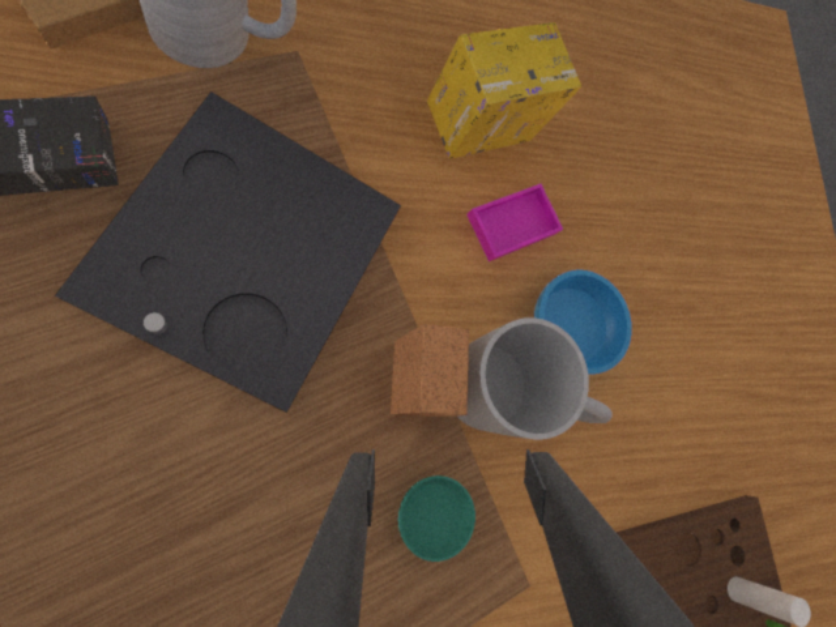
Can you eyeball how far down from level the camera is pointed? Approximately 70°
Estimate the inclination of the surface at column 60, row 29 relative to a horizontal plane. Approximately 89°
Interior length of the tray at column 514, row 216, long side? Approximately 6.5 centimetres
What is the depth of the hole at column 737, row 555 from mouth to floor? Approximately 0.9 centimetres
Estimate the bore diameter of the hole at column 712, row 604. Approximately 1.3 centimetres
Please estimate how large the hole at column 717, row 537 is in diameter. Approximately 1.3 centimetres
